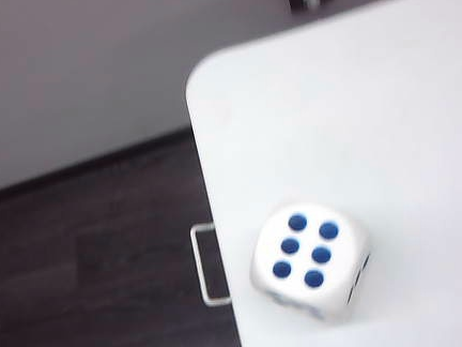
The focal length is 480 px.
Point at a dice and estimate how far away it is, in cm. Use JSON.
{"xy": [312, 251], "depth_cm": 37.8}
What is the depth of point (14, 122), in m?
1.192
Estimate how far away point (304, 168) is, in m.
0.490
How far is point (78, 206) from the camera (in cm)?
146.5
